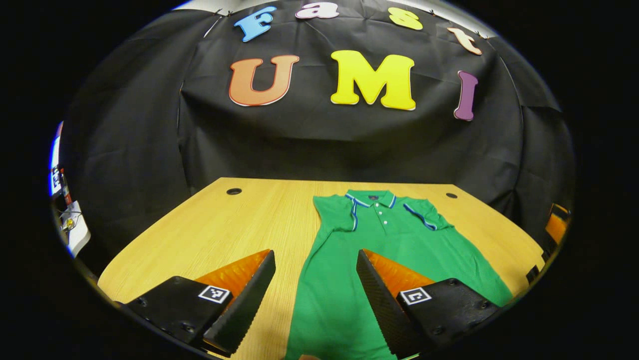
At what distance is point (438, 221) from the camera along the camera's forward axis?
1.071 feet

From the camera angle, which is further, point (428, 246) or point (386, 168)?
point (386, 168)

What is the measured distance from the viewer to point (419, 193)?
517 millimetres

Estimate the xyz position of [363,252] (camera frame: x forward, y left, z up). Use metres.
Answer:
(0.133, -0.041, -0.073)

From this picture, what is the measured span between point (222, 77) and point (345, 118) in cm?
59.8

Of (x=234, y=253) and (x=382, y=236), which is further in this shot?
(x=382, y=236)

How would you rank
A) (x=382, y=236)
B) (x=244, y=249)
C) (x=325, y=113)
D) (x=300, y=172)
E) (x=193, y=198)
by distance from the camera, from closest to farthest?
(x=244, y=249), (x=382, y=236), (x=193, y=198), (x=325, y=113), (x=300, y=172)

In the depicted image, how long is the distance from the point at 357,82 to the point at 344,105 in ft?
0.42

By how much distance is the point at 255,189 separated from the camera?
53.7cm

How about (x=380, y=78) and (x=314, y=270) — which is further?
(x=380, y=78)

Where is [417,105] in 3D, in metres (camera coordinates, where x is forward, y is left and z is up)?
(0.480, -0.393, 0.350)

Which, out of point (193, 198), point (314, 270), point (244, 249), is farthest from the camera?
point (193, 198)

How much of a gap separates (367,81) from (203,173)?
85.8cm

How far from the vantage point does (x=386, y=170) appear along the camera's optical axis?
0.63 m

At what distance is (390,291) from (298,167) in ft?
2.00

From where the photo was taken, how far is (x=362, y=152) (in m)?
0.61

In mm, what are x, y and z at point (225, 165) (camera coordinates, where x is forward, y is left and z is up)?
(635, 422, 89)

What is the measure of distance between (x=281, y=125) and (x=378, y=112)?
0.38 m

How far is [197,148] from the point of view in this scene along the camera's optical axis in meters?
0.58

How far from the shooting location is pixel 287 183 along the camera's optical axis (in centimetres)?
61.0

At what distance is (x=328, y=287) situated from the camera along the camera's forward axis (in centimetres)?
19.4

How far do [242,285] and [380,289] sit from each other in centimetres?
8.9

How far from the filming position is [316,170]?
653 millimetres
